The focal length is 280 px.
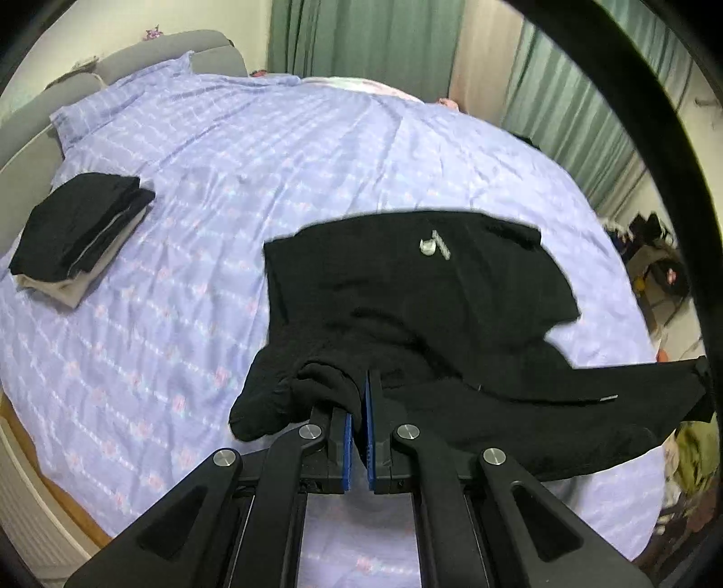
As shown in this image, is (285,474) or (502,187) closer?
(285,474)

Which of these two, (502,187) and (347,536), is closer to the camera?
(347,536)

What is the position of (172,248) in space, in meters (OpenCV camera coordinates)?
(-0.285, -0.091, 0.351)

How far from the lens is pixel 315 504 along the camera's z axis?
219 mm

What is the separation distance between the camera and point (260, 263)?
0.36 meters

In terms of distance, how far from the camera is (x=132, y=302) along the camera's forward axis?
298 millimetres

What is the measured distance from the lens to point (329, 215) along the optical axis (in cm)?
42.3

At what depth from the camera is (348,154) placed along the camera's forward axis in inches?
21.59

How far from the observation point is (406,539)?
20.7 centimetres

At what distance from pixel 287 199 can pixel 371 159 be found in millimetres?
235

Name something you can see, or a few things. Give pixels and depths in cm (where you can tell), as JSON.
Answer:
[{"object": "pale logo", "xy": [434, 247]}, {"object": "bed", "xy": [226, 181], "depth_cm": 44.0}, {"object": "pants", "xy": [407, 299]}, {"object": "headboard", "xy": [172, 50]}]

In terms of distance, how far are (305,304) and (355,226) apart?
0.434ft

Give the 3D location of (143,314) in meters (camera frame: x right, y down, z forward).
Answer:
(-0.290, 0.008, 0.294)

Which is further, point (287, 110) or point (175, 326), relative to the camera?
point (287, 110)

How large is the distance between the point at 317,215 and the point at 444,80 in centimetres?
188.2

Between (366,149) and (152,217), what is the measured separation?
1.588 ft

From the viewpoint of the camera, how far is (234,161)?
482 mm

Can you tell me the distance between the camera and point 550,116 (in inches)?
51.30
